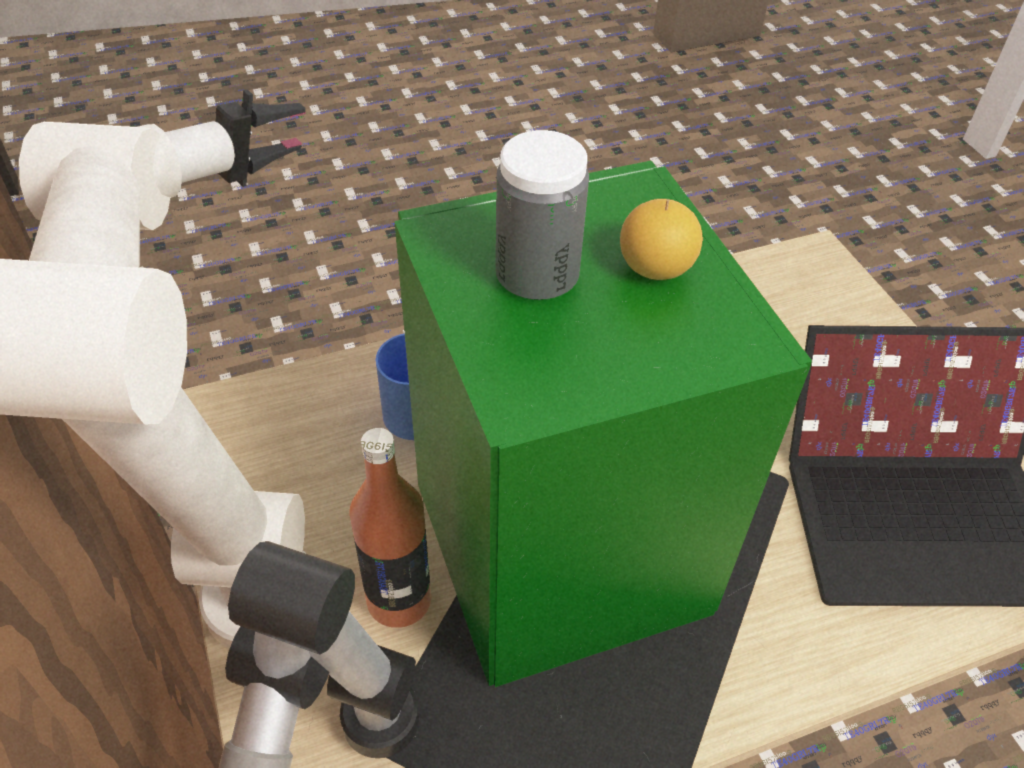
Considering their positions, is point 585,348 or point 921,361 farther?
point 921,361

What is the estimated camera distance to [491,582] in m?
0.879

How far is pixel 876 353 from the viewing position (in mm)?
1189

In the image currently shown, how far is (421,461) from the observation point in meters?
1.135

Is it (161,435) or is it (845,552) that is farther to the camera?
(845,552)

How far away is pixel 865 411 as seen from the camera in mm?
1220

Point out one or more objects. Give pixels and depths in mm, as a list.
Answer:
- bottle [390,537]: 952 mm
- laptop [913,465]: 1248 mm

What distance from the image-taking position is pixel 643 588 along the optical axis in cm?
99.3

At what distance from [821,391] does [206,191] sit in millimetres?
2453

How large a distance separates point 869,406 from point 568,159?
0.654 metres

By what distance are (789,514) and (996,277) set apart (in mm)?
2120

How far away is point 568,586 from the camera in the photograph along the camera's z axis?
931mm

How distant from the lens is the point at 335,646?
0.735 metres

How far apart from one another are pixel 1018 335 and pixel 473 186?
2.209 m

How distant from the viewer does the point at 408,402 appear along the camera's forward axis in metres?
1.214

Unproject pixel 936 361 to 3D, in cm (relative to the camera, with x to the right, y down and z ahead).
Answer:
(53.2, -2.8, 119.4)

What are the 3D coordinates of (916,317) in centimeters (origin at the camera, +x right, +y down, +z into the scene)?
(119.1, -19.6, 280.3)

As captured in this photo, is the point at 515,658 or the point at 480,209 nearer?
the point at 480,209
